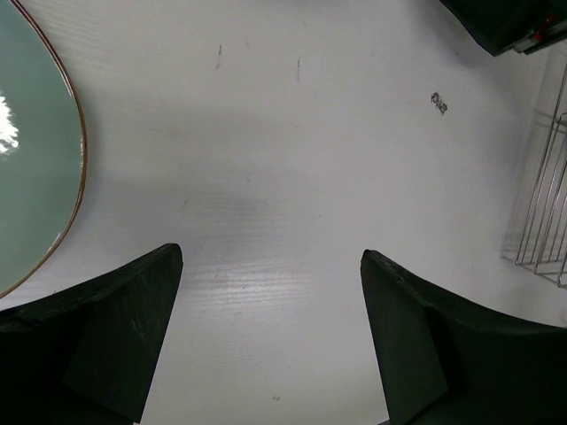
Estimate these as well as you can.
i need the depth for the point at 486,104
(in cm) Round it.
40
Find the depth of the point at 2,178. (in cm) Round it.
18
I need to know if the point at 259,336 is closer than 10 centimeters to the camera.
No.
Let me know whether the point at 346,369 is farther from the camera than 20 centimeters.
Yes.
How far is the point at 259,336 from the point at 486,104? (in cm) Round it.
36
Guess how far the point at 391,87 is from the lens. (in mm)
319
